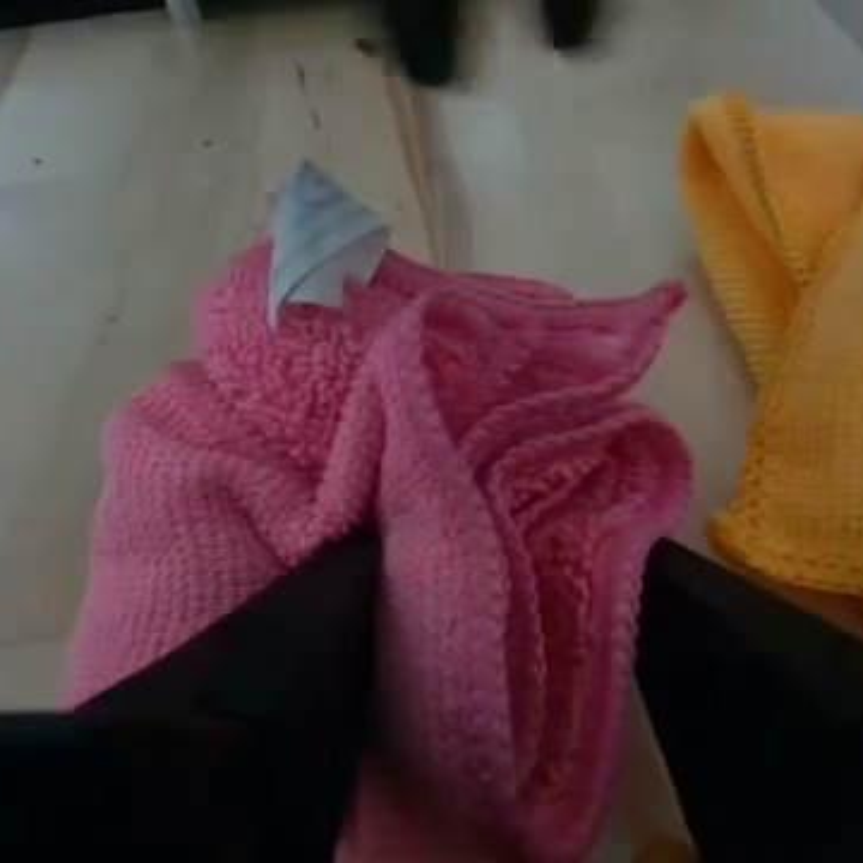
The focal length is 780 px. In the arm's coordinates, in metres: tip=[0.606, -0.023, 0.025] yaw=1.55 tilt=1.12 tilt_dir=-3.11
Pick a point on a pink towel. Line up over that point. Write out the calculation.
Pink towel: at (389, 518)
Going straight down, the gripper lands at: (515, 573)
Gap right in the image ≈ -0.014 m
Gap up in the image ≈ -0.005 m (measured parallel to the ground, though from here the point appears above the landing spot)
Image right, in the arm's axes = (cos(yaw), sin(yaw)) = (cos(1.55), sin(1.55)) = (0.021, 1.000)
Image up, in the arm's axes = (-sin(yaw), cos(yaw)) = (-1.000, 0.021)
Move = gap right * image right + gap up * image up = -0.014 * (0.021, 1.000) + (-0.005) * (-1.000, 0.021) = (0.005, -0.014) m
Goal = tip + move = (0.606, -0.023) + (0.005, -0.014) = (0.611, -0.037) m
Length of the move = sqrt(0.005^2 + (-0.014)^2) = 0.015 m
Lined up before moving (within 0.02 m)? 0.015 < 0.02, so yes
